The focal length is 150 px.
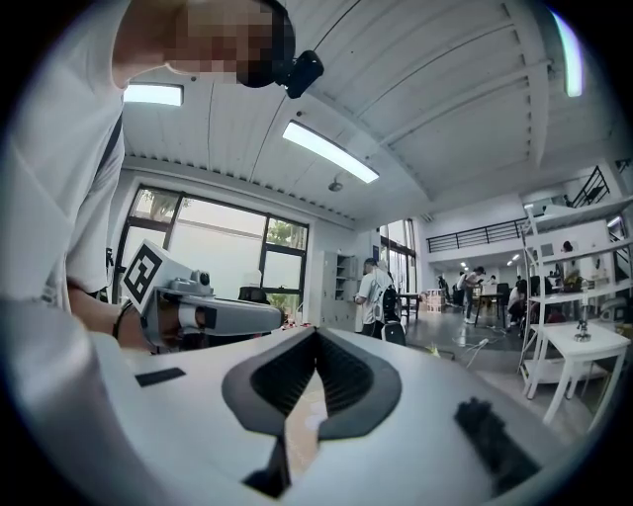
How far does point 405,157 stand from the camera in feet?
5.376

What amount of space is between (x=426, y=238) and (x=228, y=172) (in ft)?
21.584

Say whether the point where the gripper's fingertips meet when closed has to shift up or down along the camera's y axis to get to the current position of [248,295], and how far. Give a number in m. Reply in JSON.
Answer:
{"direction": "down", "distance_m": 0.421}

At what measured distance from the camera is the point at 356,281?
2847 millimetres

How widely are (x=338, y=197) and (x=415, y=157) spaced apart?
151.6 centimetres

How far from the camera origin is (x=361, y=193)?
2.594 meters

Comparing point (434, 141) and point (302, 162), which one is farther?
point (302, 162)

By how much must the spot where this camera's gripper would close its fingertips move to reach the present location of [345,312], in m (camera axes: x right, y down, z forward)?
(0.562, 1.150, 2.740)

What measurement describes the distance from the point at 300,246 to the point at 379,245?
2.497 metres

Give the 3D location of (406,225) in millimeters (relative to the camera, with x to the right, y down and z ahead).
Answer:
(3278, -1008, 4966)

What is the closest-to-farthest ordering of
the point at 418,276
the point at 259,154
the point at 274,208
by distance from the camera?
the point at 259,154
the point at 274,208
the point at 418,276

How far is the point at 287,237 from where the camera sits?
3.140 meters

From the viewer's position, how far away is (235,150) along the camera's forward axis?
169.4 centimetres

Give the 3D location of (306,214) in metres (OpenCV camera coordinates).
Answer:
(-0.255, -0.816, 3.106)

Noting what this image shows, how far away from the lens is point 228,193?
7.577 ft

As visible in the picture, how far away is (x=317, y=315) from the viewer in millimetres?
2584

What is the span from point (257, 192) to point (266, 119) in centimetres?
137.2

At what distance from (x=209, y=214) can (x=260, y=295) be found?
1937mm

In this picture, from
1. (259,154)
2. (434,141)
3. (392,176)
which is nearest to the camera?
(434,141)

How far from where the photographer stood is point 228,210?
255.1cm

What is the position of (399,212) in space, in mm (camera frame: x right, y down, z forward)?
(1658, -823, 2772)

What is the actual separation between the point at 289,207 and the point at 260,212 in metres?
0.601

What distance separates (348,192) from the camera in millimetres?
2603

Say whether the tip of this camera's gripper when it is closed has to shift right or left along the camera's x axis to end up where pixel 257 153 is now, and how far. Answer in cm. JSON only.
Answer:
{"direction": "left", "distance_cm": 84.5}

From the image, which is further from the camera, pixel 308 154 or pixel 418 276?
pixel 418 276

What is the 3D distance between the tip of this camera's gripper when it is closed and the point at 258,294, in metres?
1.703

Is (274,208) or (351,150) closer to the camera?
(351,150)
